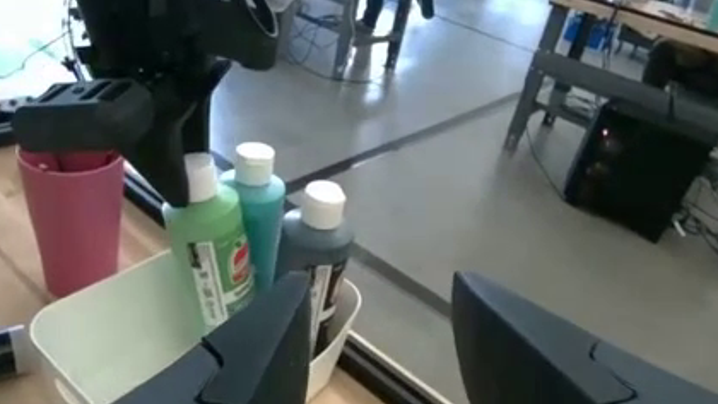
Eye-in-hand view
Does point column 667, row 307 fall at a range of less than 4.9 m from the camera? (yes/no) Answer: Yes.
Does point column 640, row 285 fall at a range of less than 3 m from the camera? (yes/no) Answer: Yes.
Does point column 325, row 130 fall at a range of less than 4 m from the camera? (yes/no) Answer: Yes.
